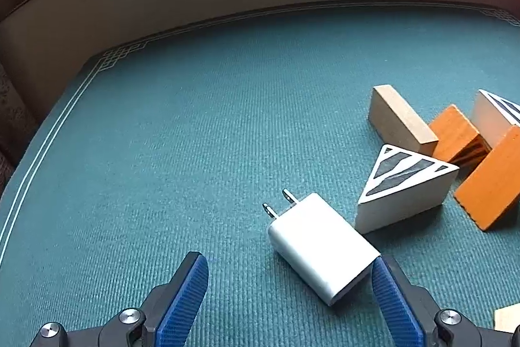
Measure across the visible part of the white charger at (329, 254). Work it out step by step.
Actual size ≈ 4.5 cm
Edge pixels: (286, 209), (357, 283)
Apparent size = √((357 − 286)² + (283 − 209)²) = 103 px
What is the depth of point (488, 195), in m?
0.137
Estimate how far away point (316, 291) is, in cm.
12.1
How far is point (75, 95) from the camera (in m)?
0.299
